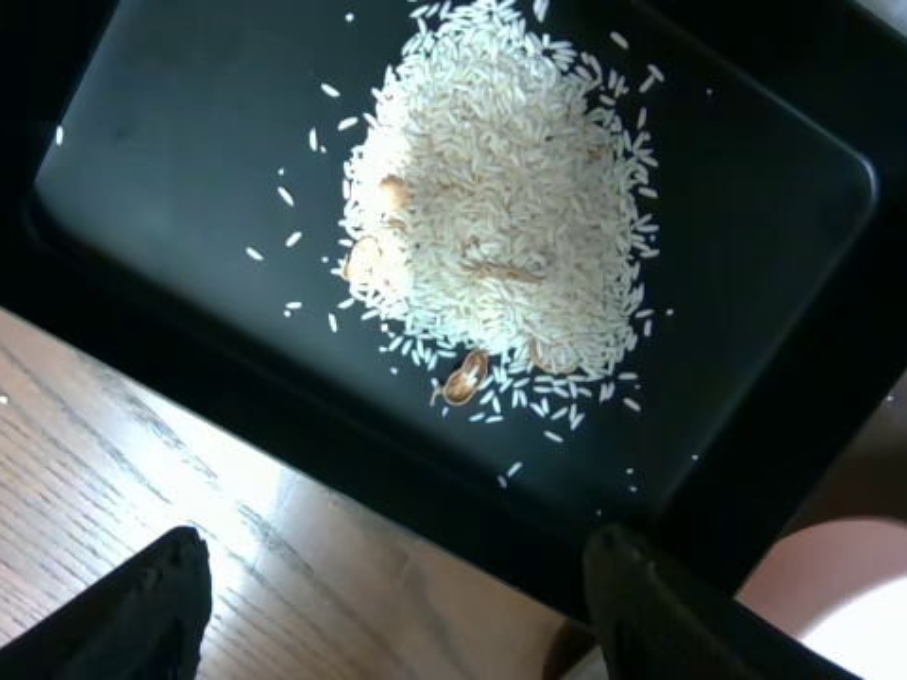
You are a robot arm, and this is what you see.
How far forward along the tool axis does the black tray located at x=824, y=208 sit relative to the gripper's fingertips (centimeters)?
13.5 cm
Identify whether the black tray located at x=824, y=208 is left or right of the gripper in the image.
right
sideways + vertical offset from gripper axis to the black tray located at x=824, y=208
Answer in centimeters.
14.6 cm right / 2.2 cm up
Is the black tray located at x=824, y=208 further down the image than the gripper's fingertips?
no
